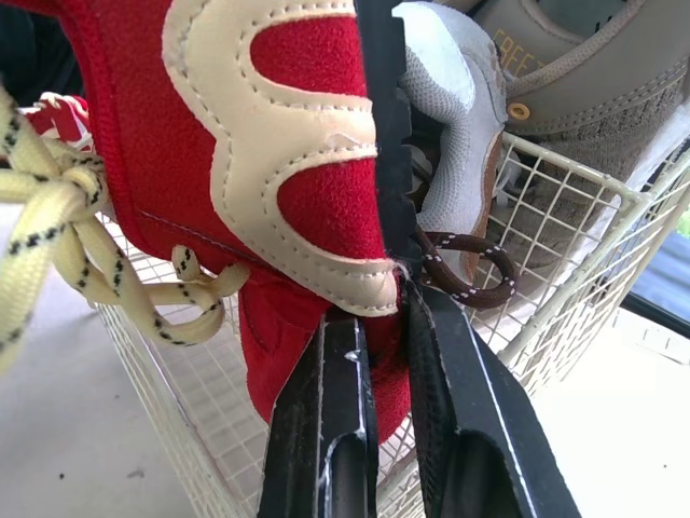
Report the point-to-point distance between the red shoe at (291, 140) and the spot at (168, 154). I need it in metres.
0.026 m
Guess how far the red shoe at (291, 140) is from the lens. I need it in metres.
0.065 m
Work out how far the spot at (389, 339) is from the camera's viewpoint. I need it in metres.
0.085 m
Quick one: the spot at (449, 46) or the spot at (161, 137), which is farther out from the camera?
The spot at (449, 46)
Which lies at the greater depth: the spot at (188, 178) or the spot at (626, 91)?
The spot at (626, 91)
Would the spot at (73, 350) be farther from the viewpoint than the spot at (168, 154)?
Yes
